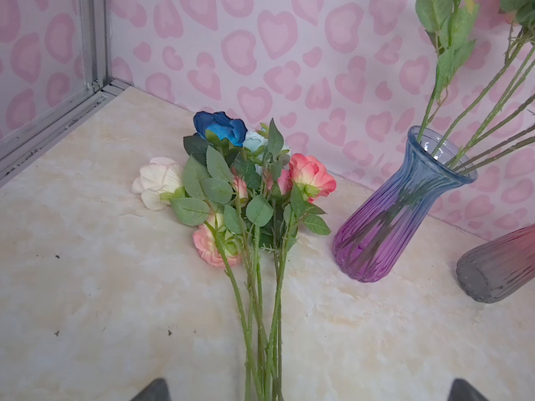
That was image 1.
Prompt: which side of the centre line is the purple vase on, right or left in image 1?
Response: right

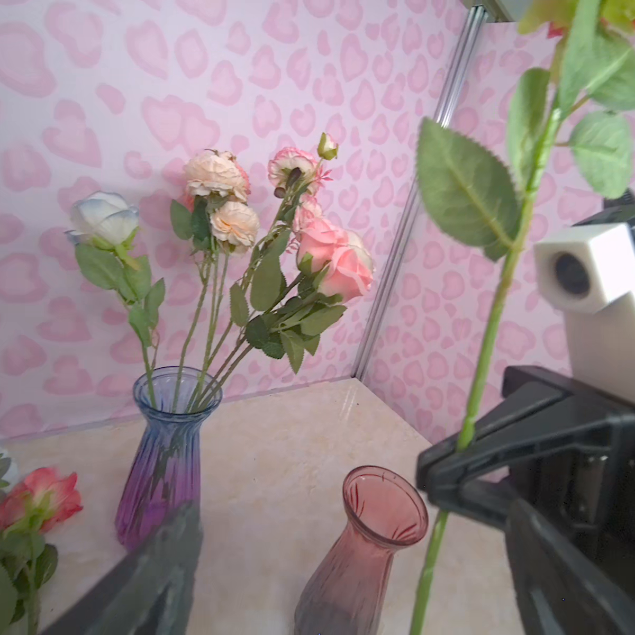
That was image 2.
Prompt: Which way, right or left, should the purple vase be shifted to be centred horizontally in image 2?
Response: right

